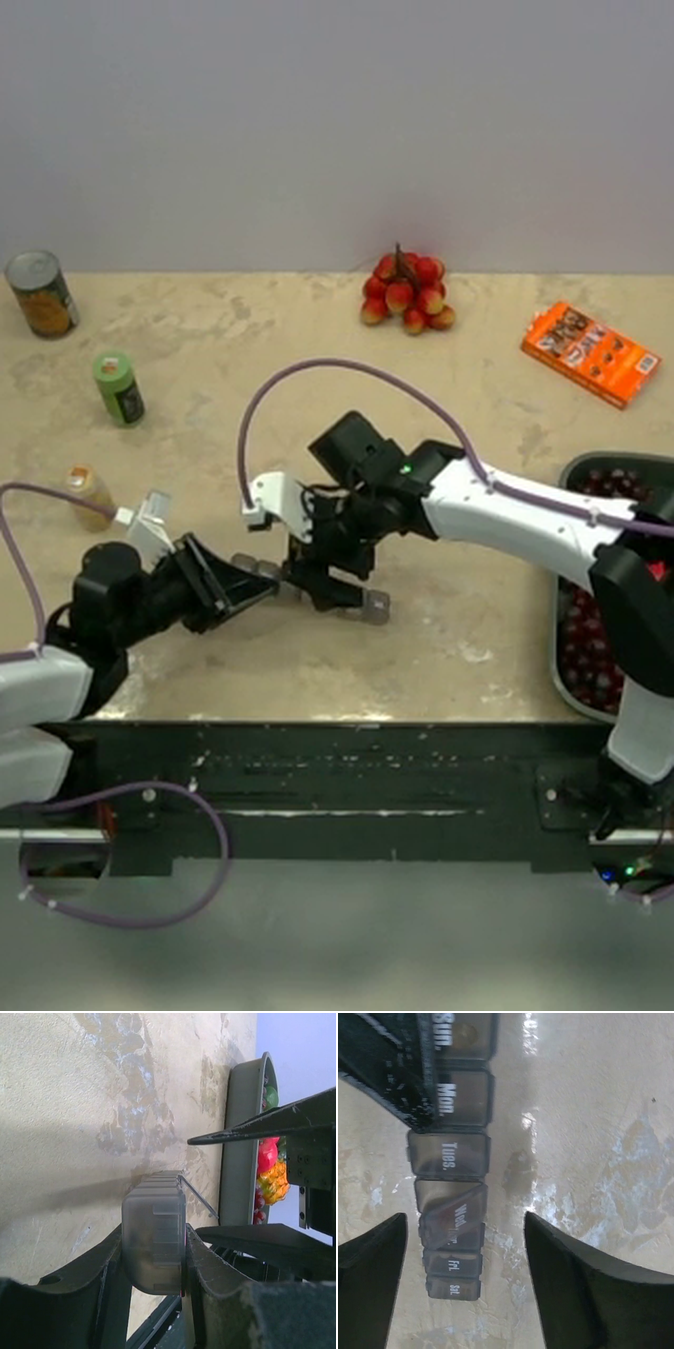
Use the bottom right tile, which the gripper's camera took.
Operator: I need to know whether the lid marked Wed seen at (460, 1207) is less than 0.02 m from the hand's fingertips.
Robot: Yes
